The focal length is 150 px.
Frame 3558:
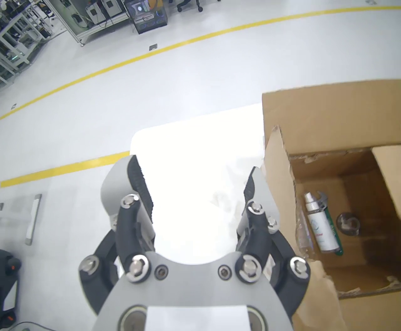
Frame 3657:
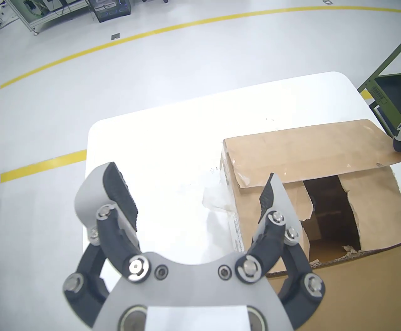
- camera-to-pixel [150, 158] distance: 18.7 inches.
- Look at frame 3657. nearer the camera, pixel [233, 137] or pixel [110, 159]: Pixel [233, 137].
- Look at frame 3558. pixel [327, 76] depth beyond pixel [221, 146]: 27.3 inches.
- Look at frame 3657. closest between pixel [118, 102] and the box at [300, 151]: The box at [300, 151].
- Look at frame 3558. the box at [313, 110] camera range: 10.1 inches.
